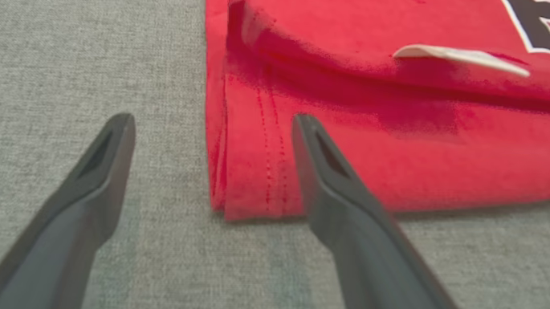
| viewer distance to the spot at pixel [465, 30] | 18.8 cm |
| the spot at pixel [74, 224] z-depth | 6.9 cm |
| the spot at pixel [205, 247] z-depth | 12.2 cm |
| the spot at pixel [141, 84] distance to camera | 14.5 cm |
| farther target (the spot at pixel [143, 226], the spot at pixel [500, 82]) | the spot at pixel [500, 82] |
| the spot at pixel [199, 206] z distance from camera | 12.7 cm |
